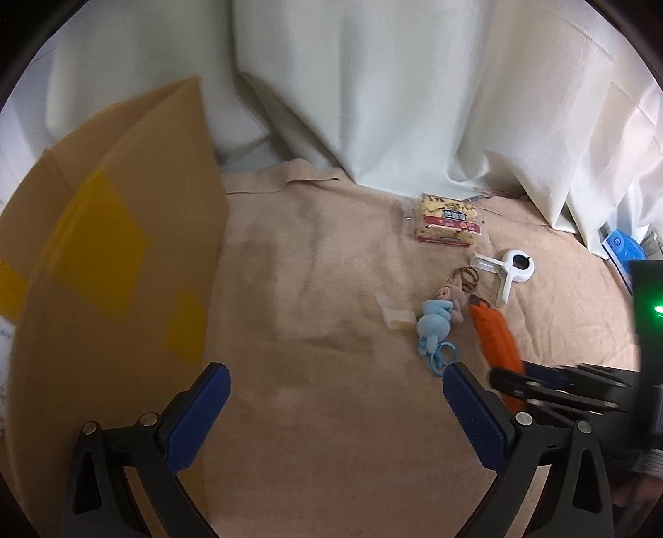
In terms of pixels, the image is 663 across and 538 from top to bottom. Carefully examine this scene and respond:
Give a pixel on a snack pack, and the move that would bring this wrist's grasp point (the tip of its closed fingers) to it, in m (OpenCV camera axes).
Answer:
(449, 223), offset (0.124, -0.101, 0.118)

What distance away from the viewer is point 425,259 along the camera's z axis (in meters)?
0.260

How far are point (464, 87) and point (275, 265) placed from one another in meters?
0.295

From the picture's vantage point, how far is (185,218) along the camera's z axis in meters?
0.165

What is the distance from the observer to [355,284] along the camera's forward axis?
241 mm

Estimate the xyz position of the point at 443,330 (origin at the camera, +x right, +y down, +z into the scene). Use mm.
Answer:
(96, 39, 207)

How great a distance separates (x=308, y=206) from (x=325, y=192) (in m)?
0.030

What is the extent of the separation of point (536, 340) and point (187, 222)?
14.46 inches

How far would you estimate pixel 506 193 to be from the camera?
0.323 meters

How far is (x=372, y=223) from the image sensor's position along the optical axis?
279 mm

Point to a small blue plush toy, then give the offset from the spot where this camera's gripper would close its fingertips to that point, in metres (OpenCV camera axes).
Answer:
(435, 325), offset (0.089, 0.000, 0.078)

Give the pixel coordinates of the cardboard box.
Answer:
(111, 265)

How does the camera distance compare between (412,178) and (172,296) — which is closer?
(172,296)

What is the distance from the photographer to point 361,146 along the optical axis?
0.896 ft

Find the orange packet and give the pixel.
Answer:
[495, 335]

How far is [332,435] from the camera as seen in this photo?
0.579 feet

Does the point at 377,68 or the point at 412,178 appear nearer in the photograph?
the point at 377,68

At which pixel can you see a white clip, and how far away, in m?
[507, 272], 0.246 m

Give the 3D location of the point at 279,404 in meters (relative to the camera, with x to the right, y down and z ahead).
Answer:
(-0.044, 0.095, 0.186)

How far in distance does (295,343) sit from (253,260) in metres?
0.095

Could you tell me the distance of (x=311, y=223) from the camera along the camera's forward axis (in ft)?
0.892
